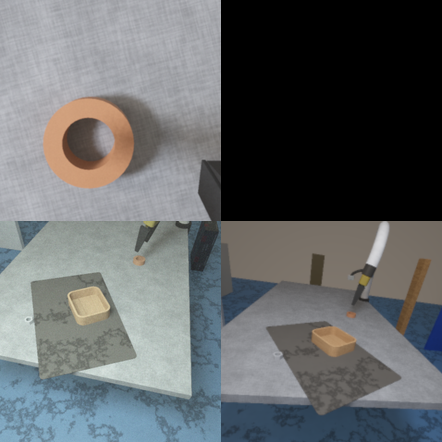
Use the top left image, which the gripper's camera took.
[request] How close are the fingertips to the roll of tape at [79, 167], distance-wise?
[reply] 6.4 cm
